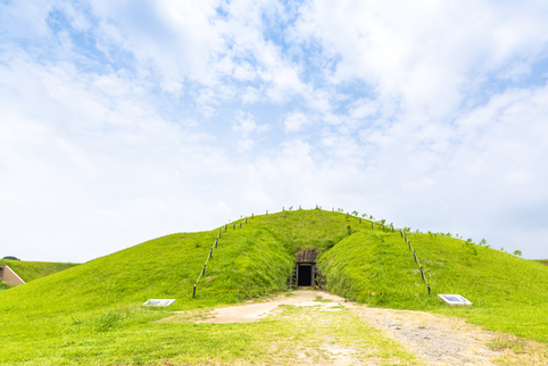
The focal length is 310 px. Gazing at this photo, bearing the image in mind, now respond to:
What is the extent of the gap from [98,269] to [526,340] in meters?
32.0

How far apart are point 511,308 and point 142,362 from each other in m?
18.7

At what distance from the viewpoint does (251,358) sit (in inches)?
359

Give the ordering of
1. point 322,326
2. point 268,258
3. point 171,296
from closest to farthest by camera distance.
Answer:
1. point 322,326
2. point 171,296
3. point 268,258

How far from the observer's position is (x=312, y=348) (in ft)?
33.8

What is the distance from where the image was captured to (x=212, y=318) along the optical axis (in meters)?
16.7

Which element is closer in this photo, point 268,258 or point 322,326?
point 322,326

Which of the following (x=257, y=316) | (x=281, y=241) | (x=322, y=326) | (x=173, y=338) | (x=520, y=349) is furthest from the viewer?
(x=281, y=241)

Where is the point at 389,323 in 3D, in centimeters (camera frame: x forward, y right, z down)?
(1454, 568, 696)

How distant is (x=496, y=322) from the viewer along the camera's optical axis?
13.0 m

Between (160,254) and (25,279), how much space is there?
92.8 feet

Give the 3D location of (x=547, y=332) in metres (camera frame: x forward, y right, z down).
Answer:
(10.40, 10.16, 5.62)

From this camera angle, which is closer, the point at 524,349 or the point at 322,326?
the point at 524,349

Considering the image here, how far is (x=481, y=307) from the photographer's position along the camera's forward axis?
17.2 metres

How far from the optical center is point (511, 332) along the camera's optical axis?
11.1 metres

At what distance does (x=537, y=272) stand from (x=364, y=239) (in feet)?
50.1

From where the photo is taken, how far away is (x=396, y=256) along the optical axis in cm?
2606

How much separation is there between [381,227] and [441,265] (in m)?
17.6

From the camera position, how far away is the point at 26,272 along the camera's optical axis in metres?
49.2

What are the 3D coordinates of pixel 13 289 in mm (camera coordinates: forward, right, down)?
(31885, -24189, 10200)

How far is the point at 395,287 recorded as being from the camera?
21.6m

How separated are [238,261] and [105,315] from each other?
13.3 metres

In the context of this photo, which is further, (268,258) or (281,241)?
(281,241)
